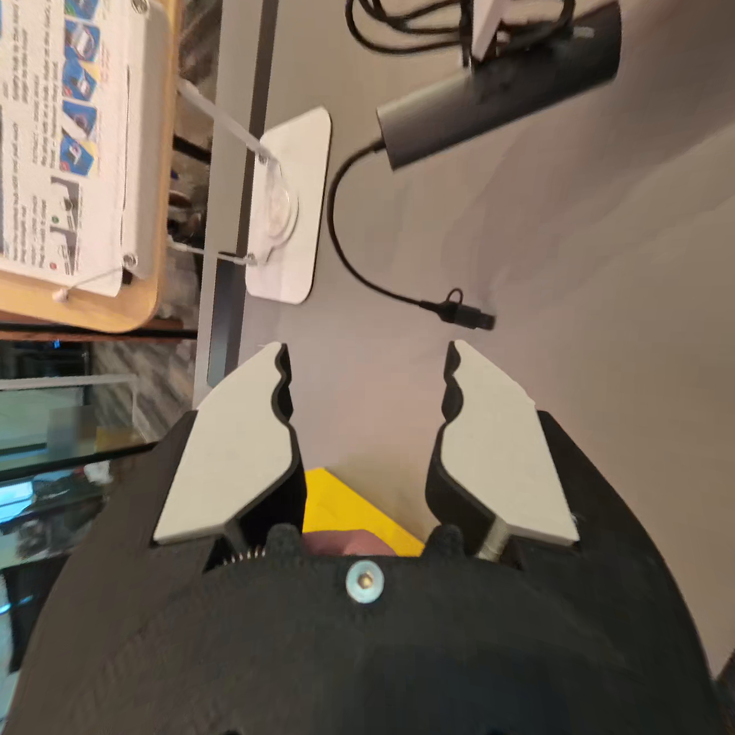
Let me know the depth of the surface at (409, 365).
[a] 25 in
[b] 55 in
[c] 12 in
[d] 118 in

c

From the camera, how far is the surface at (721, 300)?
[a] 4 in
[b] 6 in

b

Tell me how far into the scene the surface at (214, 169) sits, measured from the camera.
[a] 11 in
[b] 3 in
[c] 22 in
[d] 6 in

c

